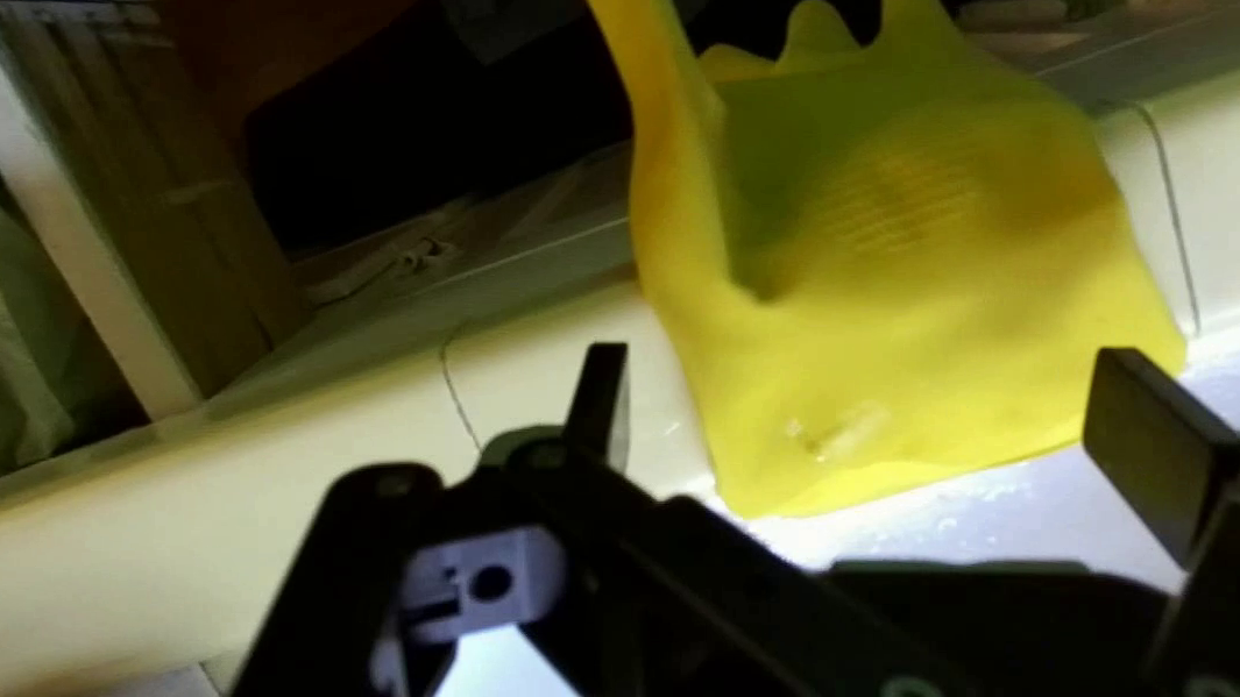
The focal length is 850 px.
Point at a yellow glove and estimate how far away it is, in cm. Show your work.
Location: (932, 324)
Endpoints: (631, 232), (1037, 80)
Size in the image = √((1037 - 631)² + (232 - 80)²) = 434 px
Physical size ≈ 9.3 cm
Depth = focal length · physical size / size in the image = 850 · 9.3 / 434 = 18.2 cm
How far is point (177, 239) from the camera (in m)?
0.329
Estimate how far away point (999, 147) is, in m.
0.172
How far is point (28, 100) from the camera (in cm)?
28.2
